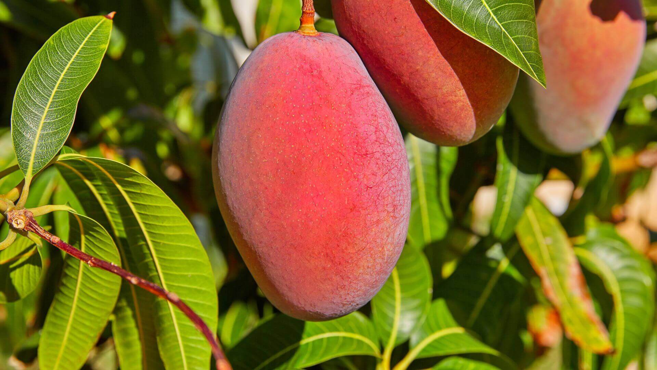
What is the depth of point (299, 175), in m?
0.683
